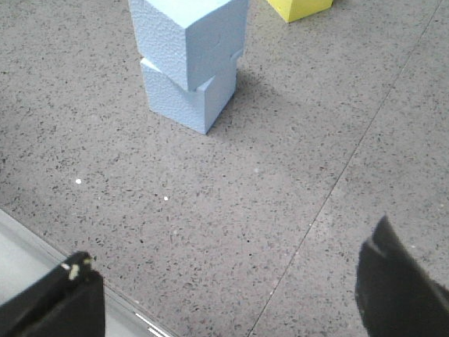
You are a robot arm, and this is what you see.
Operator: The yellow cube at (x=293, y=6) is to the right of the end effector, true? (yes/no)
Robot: yes
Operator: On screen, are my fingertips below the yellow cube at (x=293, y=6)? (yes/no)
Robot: yes
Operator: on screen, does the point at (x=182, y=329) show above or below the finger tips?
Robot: below
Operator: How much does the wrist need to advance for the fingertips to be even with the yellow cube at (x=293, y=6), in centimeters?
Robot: 34.5 cm
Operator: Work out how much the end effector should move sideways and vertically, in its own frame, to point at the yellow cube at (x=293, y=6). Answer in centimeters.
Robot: right 7.3 cm and up 9.0 cm
